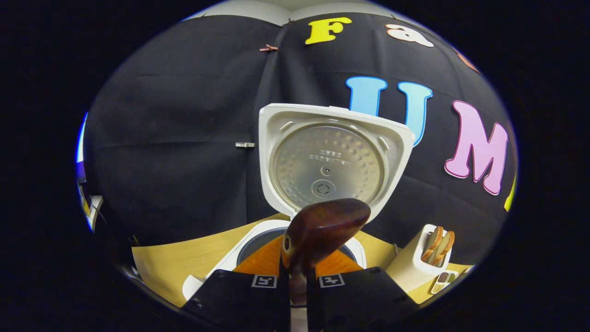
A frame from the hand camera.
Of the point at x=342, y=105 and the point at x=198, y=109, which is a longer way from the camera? point at x=198, y=109
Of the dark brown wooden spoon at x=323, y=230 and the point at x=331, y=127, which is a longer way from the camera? point at x=331, y=127
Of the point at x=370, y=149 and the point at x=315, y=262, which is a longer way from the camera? point at x=370, y=149
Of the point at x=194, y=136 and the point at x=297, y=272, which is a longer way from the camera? point at x=194, y=136
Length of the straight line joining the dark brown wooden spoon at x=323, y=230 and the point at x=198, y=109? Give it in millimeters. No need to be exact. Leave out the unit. 956
